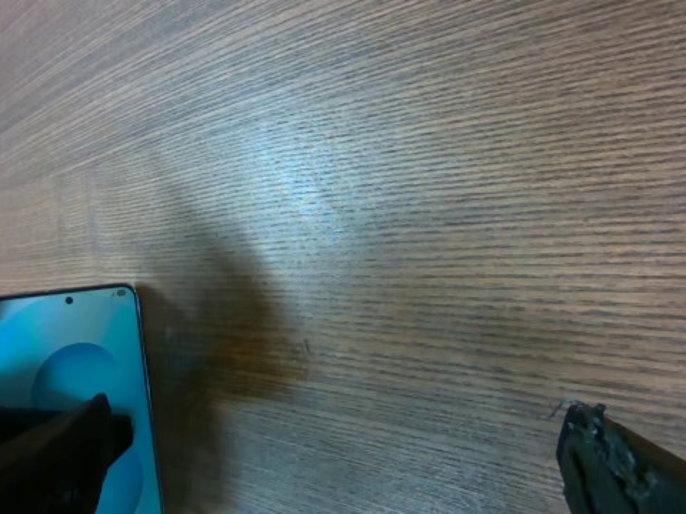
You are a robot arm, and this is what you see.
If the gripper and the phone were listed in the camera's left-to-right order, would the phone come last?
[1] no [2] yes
1
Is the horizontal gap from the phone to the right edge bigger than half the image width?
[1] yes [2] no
1
